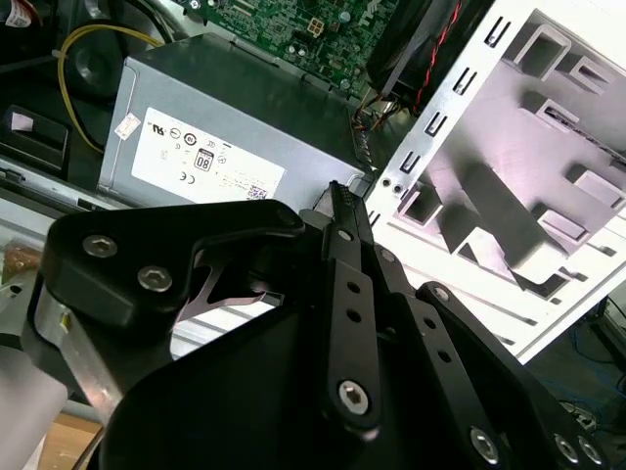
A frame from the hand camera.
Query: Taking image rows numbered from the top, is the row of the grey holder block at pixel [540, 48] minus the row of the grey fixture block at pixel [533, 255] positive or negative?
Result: negative
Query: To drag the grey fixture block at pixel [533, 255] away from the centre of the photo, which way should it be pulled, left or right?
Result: right
